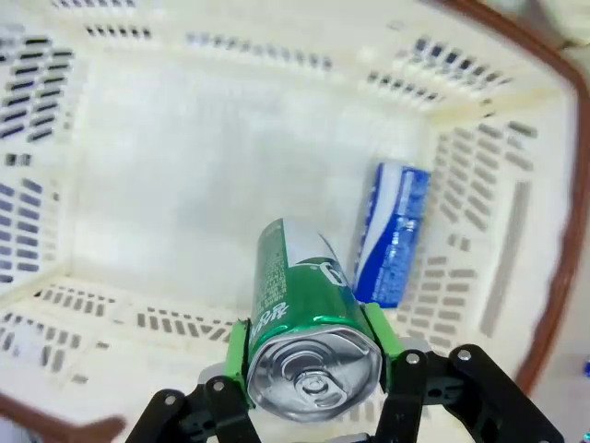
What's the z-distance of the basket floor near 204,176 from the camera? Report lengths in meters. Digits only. 0.299
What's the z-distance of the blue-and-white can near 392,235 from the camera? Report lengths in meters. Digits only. 0.285
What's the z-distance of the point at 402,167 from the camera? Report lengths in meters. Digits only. 0.281
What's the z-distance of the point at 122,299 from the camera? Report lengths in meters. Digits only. 0.281
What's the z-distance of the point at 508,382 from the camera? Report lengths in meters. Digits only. 0.084
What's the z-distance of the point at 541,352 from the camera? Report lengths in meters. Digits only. 0.150
